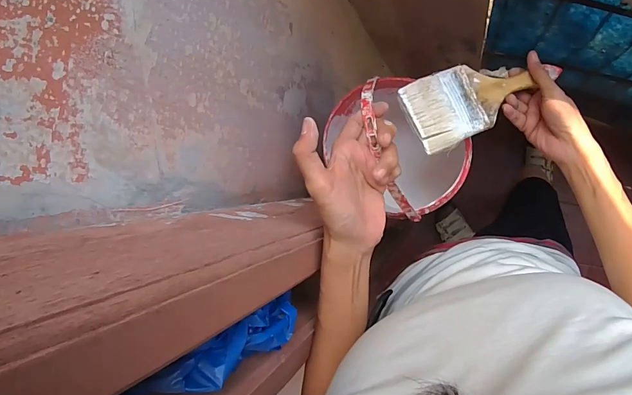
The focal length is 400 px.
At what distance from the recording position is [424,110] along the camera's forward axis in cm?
37.7

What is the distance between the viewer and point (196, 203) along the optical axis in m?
0.373

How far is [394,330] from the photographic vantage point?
267mm

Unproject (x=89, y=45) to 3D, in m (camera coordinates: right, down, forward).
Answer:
(-0.152, -0.099, 0.215)

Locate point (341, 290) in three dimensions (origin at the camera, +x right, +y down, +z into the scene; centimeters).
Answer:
(2.2, 8.5, 35.4)

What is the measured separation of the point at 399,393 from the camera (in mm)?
215

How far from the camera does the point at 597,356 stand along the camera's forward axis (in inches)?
6.35

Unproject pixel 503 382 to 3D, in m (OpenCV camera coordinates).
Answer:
(0.099, 0.101, 0.179)

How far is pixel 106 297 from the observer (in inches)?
5.38

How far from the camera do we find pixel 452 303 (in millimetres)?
266

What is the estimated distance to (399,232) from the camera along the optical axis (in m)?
1.373

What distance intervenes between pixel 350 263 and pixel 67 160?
0.245 metres

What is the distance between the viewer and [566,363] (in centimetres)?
16.9
